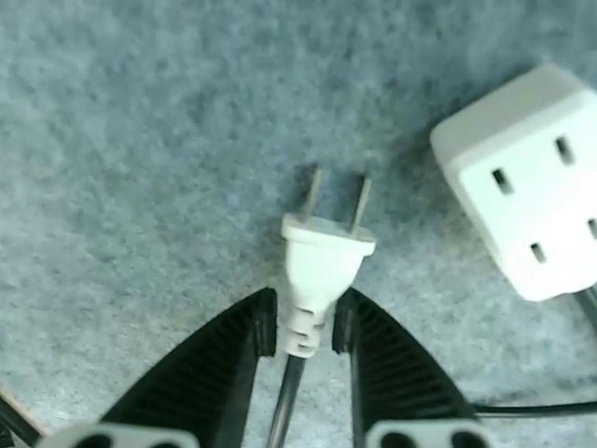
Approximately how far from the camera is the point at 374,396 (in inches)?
3.37

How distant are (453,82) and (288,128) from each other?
0.038 metres

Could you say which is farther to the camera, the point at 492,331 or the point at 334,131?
the point at 492,331

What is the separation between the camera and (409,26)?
87 millimetres

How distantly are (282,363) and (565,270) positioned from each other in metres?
0.094

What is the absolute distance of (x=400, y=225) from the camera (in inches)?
4.47

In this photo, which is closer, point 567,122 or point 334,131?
point 567,122

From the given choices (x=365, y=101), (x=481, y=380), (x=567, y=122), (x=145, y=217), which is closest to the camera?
(x=567, y=122)

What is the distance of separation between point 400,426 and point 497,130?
0.190 ft

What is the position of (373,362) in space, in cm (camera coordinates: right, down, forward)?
(1.5, 3.1, 9.5)

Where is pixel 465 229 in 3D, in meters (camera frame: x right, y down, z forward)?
(0.042, 0.001, 0.113)

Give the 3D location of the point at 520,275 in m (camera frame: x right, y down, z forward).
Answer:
(0.049, 0.012, 0.097)

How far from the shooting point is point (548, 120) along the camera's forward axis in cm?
7.6

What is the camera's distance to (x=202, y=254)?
0.124m

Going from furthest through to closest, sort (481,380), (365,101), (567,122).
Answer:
(481,380)
(365,101)
(567,122)

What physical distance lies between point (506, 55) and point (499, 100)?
0.010 metres

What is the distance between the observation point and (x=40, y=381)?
166 mm

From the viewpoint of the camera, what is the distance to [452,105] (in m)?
0.095

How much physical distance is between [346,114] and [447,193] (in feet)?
0.109

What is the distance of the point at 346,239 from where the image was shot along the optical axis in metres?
0.103

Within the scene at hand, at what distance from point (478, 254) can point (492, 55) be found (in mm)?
52

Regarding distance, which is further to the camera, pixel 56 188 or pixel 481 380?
pixel 481 380

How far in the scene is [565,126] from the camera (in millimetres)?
76
